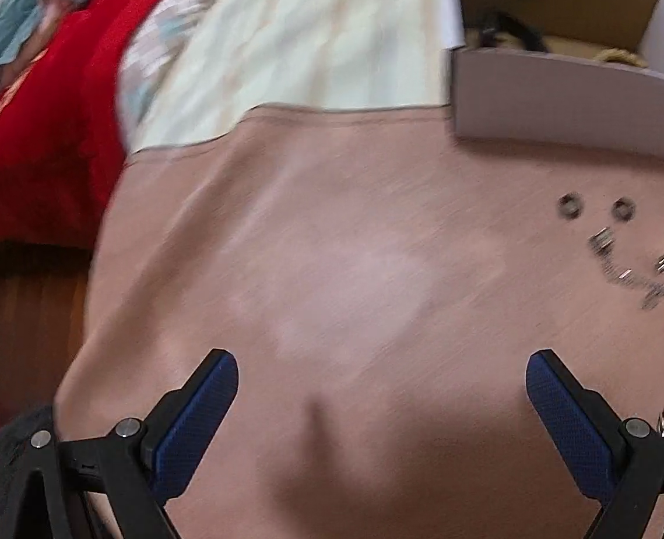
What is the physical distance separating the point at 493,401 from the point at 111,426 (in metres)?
0.237

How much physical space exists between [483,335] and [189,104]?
271 millimetres

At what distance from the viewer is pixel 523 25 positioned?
0.179 m

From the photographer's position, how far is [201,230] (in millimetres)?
207

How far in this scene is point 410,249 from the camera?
0.588 ft

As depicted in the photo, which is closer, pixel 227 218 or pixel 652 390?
pixel 652 390

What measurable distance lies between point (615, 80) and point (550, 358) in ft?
0.447

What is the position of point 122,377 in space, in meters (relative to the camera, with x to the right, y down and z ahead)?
(-0.141, 0.072, 0.200)

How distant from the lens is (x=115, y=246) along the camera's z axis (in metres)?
0.234

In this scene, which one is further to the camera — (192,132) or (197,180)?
(192,132)

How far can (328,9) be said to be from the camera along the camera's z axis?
0.823 ft

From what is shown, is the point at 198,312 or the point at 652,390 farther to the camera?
the point at 198,312

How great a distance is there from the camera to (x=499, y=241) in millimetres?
168

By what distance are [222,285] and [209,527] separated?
148mm

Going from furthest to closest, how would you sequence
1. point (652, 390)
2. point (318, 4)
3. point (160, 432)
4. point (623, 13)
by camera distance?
point (318, 4) → point (623, 13) → point (652, 390) → point (160, 432)

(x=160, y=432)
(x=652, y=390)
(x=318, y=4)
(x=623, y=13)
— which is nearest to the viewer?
(x=160, y=432)

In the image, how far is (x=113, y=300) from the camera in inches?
8.73

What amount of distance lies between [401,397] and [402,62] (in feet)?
0.697

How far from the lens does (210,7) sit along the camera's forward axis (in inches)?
12.47

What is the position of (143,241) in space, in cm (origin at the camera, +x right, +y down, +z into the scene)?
(-13.3, -1.7, 22.5)

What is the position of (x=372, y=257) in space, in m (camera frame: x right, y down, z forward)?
(0.021, -0.006, 0.183)

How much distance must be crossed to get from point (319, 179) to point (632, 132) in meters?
0.191

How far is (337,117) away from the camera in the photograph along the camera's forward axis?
21.3 centimetres
